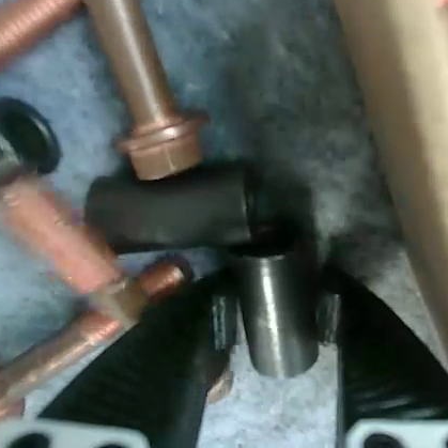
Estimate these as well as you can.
If a zoomed-in crop is centered on the black cylindrical metal sleeve located at <4, 142> and I want it on the dark metal sleeve located at <275, 276> instead, which way do I slide the crop, right or left?
right
With a barrier placed midway between the black cylindrical metal sleeve located at <4, 142> and the dark metal sleeve located at <275, 276>, which side of it in the image, right or left, would the arm reach to grab the black cylindrical metal sleeve located at <4, 142>?
left
